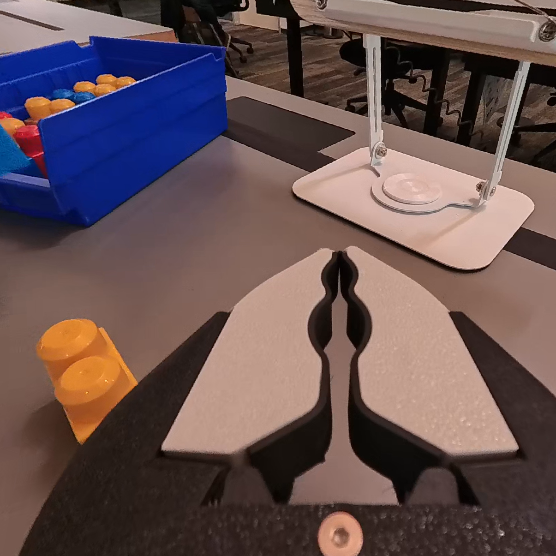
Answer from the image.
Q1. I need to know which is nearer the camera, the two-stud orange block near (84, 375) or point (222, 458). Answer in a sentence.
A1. Of the two-stud orange block near (84, 375) and point (222, 458), the camera is closer to point (222, 458).

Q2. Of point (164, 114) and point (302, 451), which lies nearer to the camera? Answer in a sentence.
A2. Checking point (164, 114) against point (302, 451), the one with less depth is point (302, 451).

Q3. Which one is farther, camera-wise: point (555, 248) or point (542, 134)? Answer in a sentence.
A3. As for point (555, 248) and point (542, 134), the farther away is point (542, 134).

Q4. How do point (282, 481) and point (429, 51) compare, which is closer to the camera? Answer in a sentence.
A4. Comparing point (282, 481) and point (429, 51), the smaller distance from the camera belongs to point (282, 481).

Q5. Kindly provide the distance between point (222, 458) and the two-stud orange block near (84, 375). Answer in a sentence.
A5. The direct distance between point (222, 458) and the two-stud orange block near (84, 375) works out to 14.4 centimetres.

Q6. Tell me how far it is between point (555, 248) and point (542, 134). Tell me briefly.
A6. Going straight from point (555, 248) to point (542, 134) covers 251.9 centimetres.

